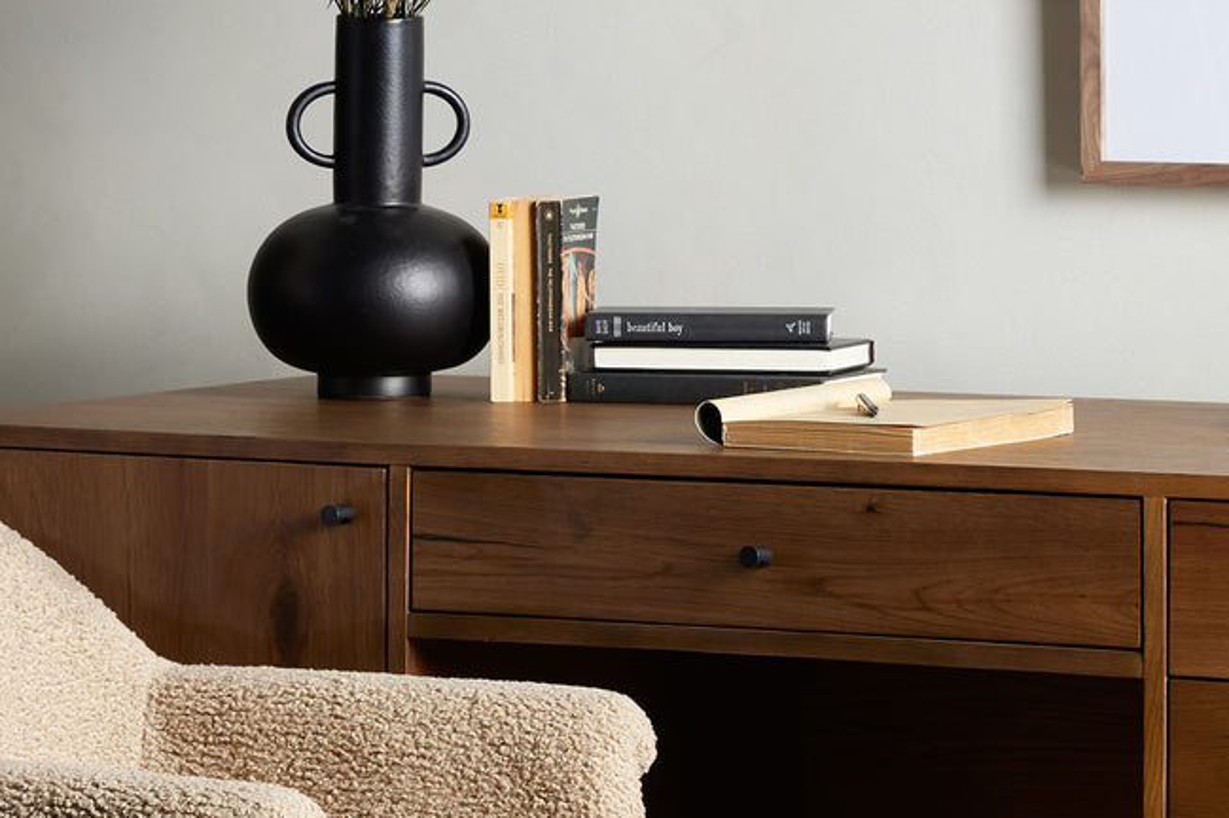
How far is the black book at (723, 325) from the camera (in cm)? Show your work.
Edges: (585, 325), (830, 325)
Physical size ≈ 20.3 cm
Size in the image = 830 − 585 = 245 px
Focal length ≈ 5440 px
Distance from the camera = focal length × physical size ÷ size in the image = 5440 × 20.3 ÷ 245 = 450.7 cm
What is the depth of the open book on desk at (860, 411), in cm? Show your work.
Edges: (696, 406), (1073, 430)
Physical size ≈ 27.5 cm
Size in the image = √((1073 − 696)² + (430 − 406)²) = 378 px
Distance from the camera = focal length × physical size ÷ size in the image = 5440 × 27.5 ÷ 378 = 395.8 cm
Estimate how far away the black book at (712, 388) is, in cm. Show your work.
Edges: (567, 377), (826, 381)
Physical size ≈ 21.7 cm
Size in the image = √((826 − 567)² + (381 − 377)²) = 259 px
Distance from the camera = focal length × physical size ÷ size in the image = 5440 × 21.7 ÷ 259 = 455.8 cm
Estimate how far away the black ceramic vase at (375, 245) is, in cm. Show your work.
Edges: (368, 19), (368, 399)
Physical size ≈ 32.4 cm
Size in the image = 399 − 19 = 380 px
Distance from the camera = focal length × physical size ÷ size in the image = 5440 × 32.4 ÷ 380 = 463.8 cm
